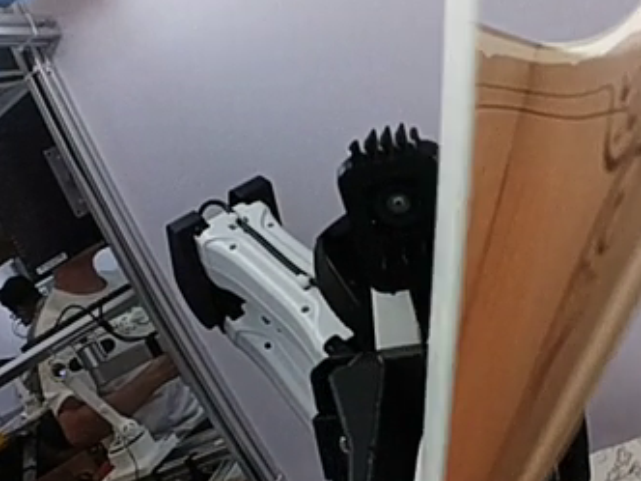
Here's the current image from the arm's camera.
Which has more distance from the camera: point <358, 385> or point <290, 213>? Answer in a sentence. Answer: Point <290, 213>, it's more distant.
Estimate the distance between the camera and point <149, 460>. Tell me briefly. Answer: Estimated at 1.344 metres.
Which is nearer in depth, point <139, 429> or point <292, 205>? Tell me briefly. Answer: Closer: point <292, 205>
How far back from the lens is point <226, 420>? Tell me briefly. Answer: About 0.818 metres from the camera.
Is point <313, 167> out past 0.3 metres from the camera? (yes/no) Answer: Yes.
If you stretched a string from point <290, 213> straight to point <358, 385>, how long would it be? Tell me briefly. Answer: Somewhere around 0.528 metres.
